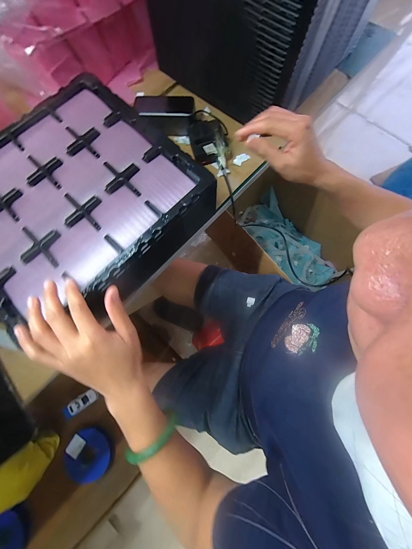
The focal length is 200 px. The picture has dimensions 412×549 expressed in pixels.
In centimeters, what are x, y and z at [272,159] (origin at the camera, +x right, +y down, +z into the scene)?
(10.0, -17.3, 30.7)

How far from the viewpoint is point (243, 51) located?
1.228 ft

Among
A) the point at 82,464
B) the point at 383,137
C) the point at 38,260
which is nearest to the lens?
the point at 38,260

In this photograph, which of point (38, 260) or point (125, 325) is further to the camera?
point (38, 260)

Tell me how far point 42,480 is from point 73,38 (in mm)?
1515

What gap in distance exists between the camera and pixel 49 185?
331 mm

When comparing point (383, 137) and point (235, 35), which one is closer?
point (235, 35)

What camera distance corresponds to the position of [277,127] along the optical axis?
277mm

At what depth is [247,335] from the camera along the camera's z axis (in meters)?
0.46

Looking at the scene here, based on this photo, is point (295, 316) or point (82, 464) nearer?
point (295, 316)

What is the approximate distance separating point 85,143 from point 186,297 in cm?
41.1

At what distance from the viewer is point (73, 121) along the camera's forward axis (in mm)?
357

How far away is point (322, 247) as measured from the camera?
3.259 ft

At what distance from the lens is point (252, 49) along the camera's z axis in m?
0.36

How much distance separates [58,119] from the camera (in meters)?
0.36

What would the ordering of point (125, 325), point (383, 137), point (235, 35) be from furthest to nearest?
1. point (383, 137)
2. point (235, 35)
3. point (125, 325)

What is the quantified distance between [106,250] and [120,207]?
7.2 centimetres

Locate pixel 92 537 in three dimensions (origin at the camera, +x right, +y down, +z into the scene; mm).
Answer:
(-404, 935, 719)

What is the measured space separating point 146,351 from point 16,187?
2.773ft

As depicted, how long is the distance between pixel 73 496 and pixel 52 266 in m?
1.18

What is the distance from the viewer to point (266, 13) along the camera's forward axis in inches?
11.65

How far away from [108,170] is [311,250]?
0.96m

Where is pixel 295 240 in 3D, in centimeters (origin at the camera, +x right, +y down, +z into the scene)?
(45.5, -17.5, 102.8)
